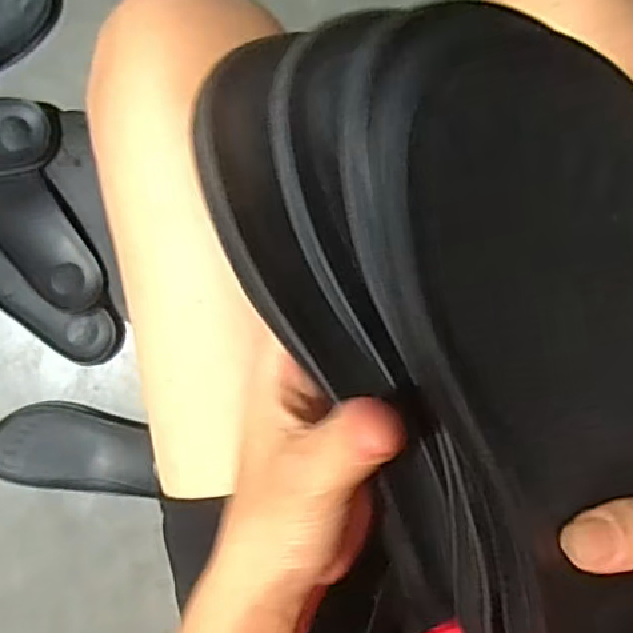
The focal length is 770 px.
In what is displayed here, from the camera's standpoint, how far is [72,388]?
32.25 inches

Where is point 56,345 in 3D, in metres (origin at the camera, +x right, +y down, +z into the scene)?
(-0.275, 0.034, 0.805)

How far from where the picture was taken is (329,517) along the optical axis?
0.26m

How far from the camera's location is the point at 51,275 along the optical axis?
0.77 metres

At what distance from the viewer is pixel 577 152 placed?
8.75 inches

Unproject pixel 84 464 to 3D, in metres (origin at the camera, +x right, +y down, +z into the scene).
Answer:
(-0.247, 0.159, 0.801)

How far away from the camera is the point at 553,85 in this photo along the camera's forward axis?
0.21 metres

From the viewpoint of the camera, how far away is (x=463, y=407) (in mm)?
215

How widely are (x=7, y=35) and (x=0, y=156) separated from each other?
0.12 metres

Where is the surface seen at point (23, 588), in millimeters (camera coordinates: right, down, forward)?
(-322, 300, 815)

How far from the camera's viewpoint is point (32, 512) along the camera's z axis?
822 mm

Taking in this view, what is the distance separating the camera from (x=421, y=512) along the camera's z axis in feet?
0.93

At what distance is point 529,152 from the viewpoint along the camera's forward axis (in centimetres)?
21.6
